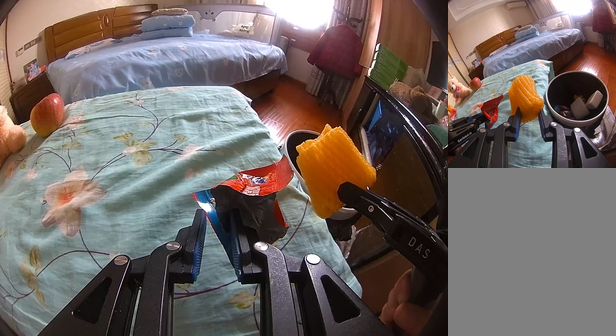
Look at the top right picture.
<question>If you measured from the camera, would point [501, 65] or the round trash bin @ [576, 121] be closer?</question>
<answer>round trash bin @ [576, 121]</answer>
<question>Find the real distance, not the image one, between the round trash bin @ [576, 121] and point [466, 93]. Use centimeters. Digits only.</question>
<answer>66.5</answer>
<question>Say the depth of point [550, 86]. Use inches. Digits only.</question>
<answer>10.2</answer>
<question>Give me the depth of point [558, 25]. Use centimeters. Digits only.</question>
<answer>143.1</answer>
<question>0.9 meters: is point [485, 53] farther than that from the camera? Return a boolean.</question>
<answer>True</answer>
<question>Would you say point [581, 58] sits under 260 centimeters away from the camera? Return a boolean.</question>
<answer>True</answer>
